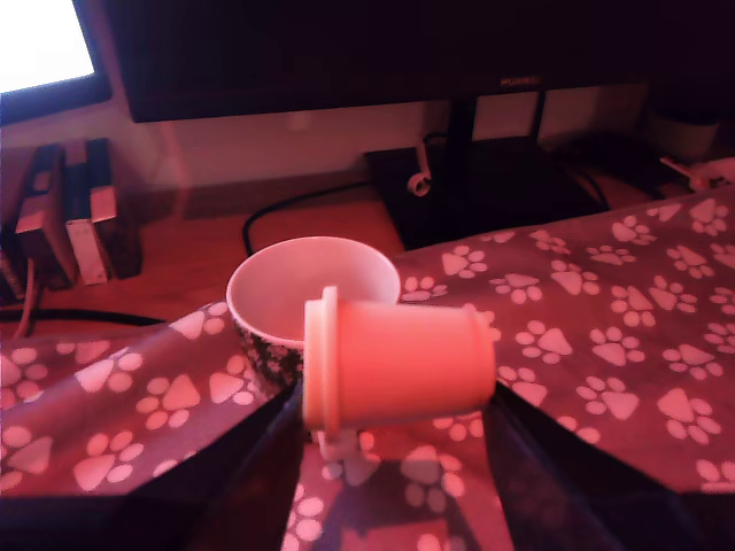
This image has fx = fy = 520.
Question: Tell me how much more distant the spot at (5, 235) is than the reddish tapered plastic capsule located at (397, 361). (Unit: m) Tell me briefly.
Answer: 0.232 m, approximately.

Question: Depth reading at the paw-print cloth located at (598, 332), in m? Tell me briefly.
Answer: 0.329 m, roughly.

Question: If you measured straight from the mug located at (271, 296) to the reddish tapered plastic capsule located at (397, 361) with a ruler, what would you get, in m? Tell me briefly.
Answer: Around 0.184 m.

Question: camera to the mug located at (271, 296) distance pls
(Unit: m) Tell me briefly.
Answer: Depth: 0.278 m.

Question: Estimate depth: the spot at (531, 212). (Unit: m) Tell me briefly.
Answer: 0.431 m from the camera.

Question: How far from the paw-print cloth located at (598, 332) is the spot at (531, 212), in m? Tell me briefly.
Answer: 0.135 m

